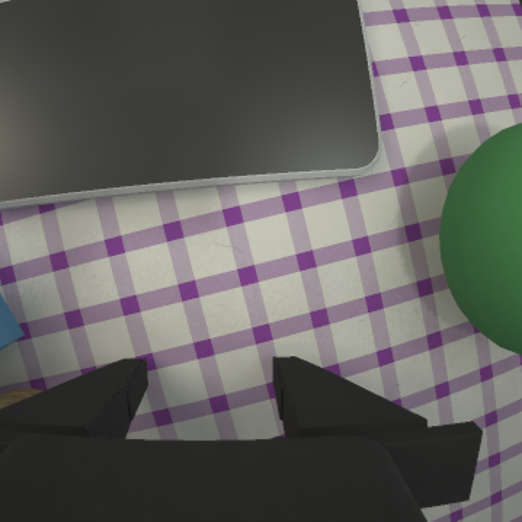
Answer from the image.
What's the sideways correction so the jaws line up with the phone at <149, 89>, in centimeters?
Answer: Left: 2 centimeters
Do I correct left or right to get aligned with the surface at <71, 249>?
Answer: Left
